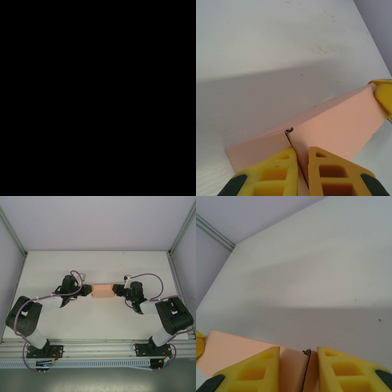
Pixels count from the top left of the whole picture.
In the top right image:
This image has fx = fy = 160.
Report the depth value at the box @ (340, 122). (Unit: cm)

11.7 cm

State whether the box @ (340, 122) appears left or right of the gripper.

right

